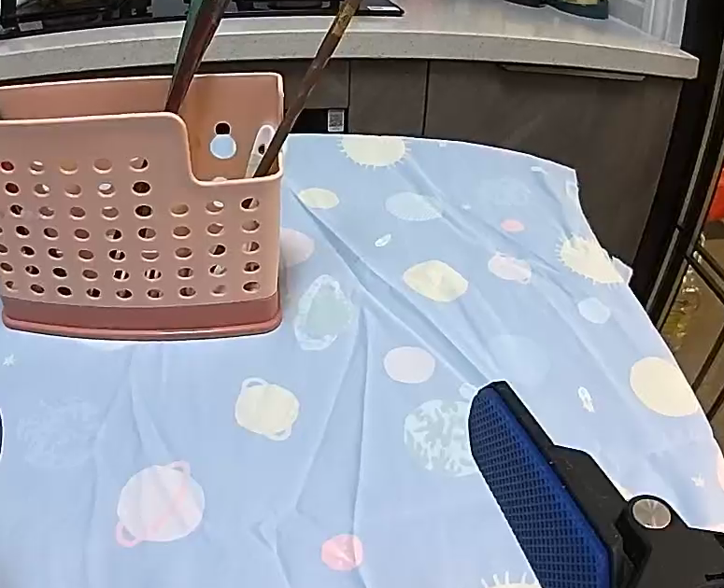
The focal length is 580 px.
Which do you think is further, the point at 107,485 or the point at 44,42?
the point at 44,42

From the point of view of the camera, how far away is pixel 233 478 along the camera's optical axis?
0.269 meters

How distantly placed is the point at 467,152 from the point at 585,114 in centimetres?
46.7

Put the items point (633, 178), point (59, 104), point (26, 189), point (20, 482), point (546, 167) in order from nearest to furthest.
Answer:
point (20, 482)
point (26, 189)
point (59, 104)
point (546, 167)
point (633, 178)

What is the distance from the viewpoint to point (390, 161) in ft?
1.756

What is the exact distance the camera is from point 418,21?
2.699ft

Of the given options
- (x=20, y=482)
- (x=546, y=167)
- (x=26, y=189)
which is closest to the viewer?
(x=20, y=482)

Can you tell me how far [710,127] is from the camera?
0.909 m

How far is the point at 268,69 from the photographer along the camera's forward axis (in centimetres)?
76.5

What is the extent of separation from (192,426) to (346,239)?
20.0 centimetres

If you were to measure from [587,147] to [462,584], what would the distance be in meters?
0.874

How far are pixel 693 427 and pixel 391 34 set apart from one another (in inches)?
25.54

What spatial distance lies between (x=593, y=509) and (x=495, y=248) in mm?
379

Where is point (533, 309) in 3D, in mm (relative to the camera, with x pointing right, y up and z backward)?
(120, -12, -392)

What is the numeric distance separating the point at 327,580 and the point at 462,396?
134 mm

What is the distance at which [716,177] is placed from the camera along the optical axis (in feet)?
3.049

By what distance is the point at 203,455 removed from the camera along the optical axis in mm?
276

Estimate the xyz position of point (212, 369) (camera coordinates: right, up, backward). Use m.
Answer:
(-0.085, -0.044, -0.325)

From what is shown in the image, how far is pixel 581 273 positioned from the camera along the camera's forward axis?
43.1cm

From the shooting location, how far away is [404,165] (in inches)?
21.05

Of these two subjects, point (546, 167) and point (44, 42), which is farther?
point (44, 42)

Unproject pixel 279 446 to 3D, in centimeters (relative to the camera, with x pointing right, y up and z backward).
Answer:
(-4.0, -7.8, -28.7)
